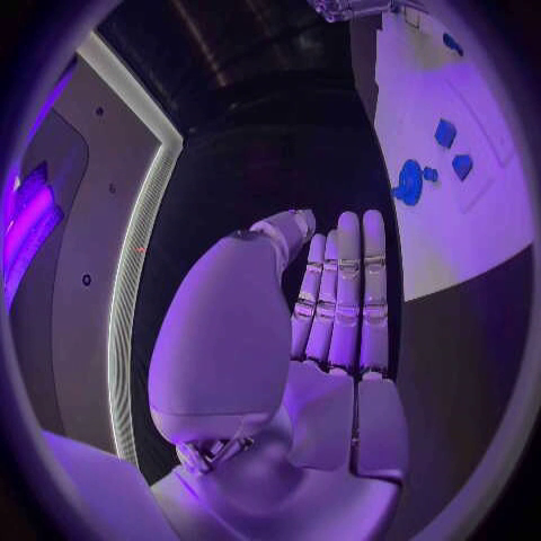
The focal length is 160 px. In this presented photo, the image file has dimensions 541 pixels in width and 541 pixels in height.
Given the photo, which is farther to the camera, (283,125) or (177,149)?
(177,149)

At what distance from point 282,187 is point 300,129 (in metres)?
0.38

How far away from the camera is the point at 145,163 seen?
3.381 feet

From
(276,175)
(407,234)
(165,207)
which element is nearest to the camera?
(407,234)

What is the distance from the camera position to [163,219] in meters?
1.11

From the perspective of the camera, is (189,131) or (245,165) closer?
(245,165)

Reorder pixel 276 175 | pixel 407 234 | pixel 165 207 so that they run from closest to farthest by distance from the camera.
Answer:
pixel 407 234
pixel 276 175
pixel 165 207

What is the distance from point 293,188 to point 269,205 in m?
0.14

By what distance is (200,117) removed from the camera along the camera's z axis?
1257 millimetres

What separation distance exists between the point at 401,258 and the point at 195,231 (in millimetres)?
1027

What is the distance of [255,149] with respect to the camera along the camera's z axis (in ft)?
2.90

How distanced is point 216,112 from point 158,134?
2.147 ft

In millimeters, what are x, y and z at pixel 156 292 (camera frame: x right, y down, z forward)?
(-874, 137, 952)

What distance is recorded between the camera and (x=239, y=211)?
810 mm

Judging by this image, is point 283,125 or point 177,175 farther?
point 177,175

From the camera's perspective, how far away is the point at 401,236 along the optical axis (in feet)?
0.73

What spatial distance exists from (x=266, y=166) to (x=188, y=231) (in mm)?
615

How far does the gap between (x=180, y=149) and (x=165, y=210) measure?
27.39 inches

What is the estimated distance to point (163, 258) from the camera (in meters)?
0.99

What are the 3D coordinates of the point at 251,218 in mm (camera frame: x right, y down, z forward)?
(-103, -216, 770)

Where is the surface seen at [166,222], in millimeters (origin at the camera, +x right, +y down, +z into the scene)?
(-891, -320, 1084)

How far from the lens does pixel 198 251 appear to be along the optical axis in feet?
2.81

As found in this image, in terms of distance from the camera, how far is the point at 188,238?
92.4cm
